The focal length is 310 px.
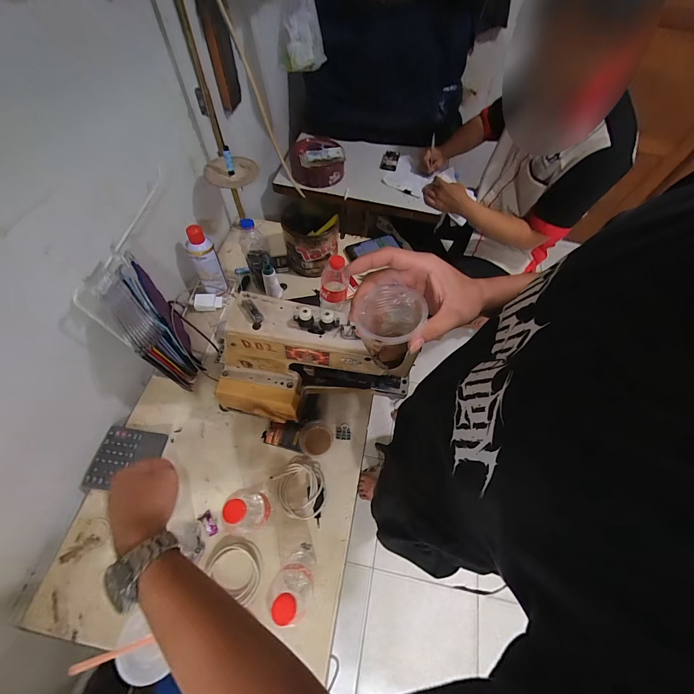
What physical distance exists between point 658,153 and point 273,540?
6.060 ft

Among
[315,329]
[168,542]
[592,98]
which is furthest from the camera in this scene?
[592,98]

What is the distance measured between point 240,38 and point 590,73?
97.8 centimetres

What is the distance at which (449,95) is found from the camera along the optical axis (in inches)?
40.79

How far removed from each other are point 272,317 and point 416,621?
4.367ft

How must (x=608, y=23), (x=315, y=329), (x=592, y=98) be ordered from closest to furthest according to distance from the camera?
(x=315, y=329) < (x=608, y=23) < (x=592, y=98)

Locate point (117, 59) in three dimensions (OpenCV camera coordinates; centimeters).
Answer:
(-41.3, -51.8, 55.9)

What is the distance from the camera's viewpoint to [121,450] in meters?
0.641

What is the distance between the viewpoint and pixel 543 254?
3.628 feet

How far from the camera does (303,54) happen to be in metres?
0.793

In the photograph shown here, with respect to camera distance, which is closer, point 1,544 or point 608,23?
point 1,544

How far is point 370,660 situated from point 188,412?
1125 mm

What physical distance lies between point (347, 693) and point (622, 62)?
2.135 m

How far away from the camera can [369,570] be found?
1198 millimetres

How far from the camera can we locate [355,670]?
3.554 ft

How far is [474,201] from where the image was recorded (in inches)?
39.91

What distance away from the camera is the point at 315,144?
1064mm

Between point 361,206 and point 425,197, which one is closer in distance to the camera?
point 425,197

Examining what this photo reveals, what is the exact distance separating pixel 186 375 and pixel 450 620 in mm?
1332

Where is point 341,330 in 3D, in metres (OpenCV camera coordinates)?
(-0.010, -0.028, 0.513)

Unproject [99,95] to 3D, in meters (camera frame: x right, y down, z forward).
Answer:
(-0.468, -0.475, 0.588)

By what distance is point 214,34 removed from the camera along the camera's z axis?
65.3cm

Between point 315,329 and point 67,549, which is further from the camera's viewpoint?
point 67,549
